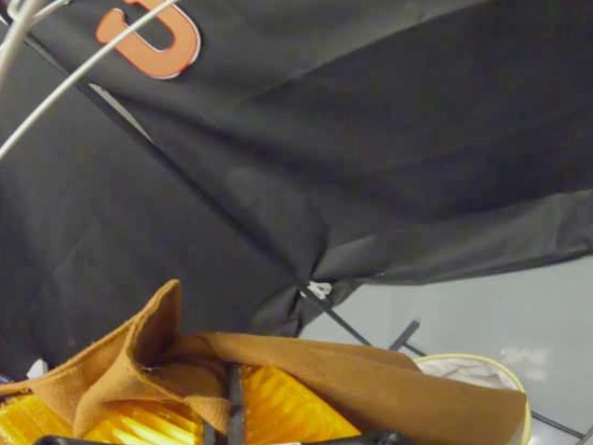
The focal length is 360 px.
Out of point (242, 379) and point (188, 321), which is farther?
point (188, 321)

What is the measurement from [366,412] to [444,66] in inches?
25.68

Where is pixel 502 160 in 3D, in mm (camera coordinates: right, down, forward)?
(477, -149, 677)

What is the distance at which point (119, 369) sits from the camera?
0.097 metres

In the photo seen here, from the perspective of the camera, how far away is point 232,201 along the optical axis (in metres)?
0.991

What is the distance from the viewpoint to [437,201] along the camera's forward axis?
0.845 m

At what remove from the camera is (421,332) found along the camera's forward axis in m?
1.054

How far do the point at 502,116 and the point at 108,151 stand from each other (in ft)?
3.057

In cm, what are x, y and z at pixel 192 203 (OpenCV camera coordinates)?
(-26.9, -5.6, 88.0)

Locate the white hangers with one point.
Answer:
[2,57]

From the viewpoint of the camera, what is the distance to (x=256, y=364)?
0.410 ft

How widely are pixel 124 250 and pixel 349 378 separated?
0.967 metres

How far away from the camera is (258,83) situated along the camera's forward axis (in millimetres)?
720

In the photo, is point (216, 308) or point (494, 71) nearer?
point (494, 71)

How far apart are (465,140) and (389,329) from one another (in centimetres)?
76.0

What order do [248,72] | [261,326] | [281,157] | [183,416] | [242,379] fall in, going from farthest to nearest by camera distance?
[261,326]
[281,157]
[248,72]
[242,379]
[183,416]

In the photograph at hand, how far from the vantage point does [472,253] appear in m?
0.955

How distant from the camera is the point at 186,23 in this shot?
62.8 centimetres
